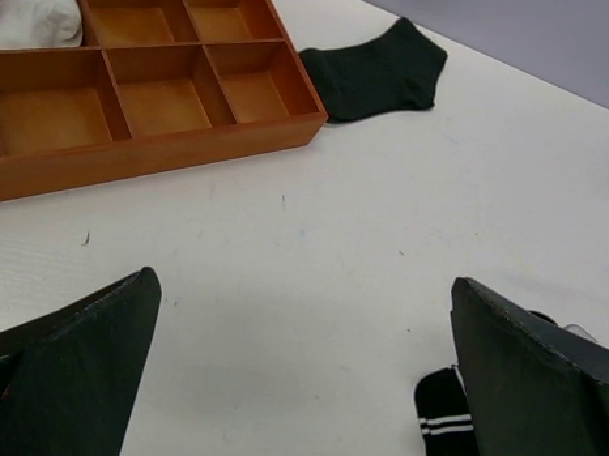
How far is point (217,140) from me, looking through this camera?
That's 417 millimeters.

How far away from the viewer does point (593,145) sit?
Its depth is about 724 millimeters.

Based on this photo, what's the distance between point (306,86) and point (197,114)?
About 102 millimeters apart.

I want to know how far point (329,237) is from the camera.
I'd estimate 466 millimeters.

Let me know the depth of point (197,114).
460 millimeters from the camera.

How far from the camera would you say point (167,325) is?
375 millimeters or so.

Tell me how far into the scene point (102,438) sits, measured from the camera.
Around 115 millimeters.

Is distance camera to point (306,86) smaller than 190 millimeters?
No

